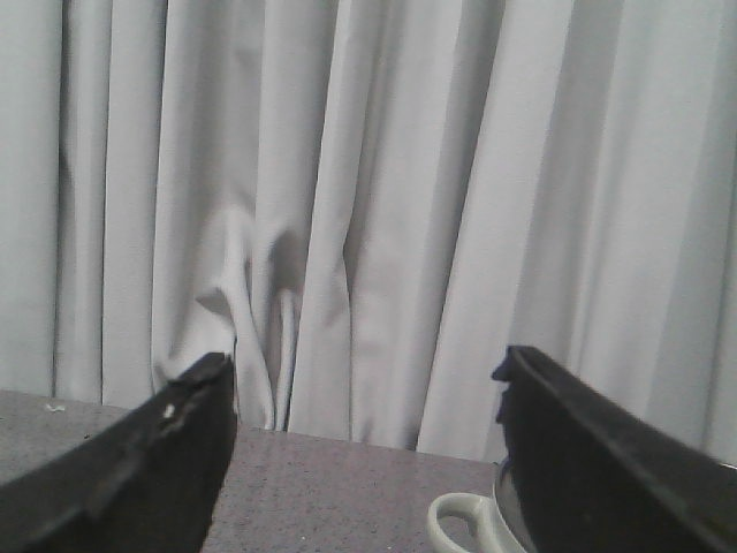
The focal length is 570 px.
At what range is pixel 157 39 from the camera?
2.090ft

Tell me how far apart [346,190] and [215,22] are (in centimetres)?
24.6

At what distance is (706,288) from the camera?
629 mm

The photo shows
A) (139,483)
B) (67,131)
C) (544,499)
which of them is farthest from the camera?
(67,131)

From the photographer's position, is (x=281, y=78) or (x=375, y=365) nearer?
(x=281, y=78)

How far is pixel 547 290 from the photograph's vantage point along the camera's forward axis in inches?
25.86

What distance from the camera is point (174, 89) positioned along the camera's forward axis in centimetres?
63.4

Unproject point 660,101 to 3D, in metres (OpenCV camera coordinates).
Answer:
(0.311, -0.162, 0.613)

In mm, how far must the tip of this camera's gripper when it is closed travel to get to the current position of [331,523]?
453

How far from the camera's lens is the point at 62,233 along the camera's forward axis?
0.674 meters

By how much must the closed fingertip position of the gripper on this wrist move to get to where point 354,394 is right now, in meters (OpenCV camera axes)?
(-0.018, 0.140, 0.579)

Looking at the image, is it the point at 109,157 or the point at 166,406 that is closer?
the point at 166,406

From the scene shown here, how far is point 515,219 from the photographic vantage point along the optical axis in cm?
63.2

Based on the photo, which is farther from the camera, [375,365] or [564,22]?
[375,365]

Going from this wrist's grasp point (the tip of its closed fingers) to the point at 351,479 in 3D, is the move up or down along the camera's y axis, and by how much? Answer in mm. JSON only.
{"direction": "down", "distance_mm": 205}

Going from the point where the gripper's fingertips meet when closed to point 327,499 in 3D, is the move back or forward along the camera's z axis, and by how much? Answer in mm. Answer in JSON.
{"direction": "forward", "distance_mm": 439}

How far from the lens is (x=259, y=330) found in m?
0.673

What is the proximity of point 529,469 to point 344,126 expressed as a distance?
564 mm

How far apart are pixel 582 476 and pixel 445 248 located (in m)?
0.585

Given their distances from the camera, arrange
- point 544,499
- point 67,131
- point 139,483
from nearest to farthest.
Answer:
point 139,483, point 544,499, point 67,131

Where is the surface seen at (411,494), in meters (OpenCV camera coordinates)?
(0.043, 0.247, 0.583)

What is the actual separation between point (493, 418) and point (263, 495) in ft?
0.902

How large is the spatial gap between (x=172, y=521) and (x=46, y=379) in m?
0.717

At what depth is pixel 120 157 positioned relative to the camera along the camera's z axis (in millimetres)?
644

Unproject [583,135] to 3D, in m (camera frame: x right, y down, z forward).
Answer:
(0.240, -0.133, 0.642)

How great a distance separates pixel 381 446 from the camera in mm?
692

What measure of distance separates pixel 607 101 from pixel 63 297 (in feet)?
2.192
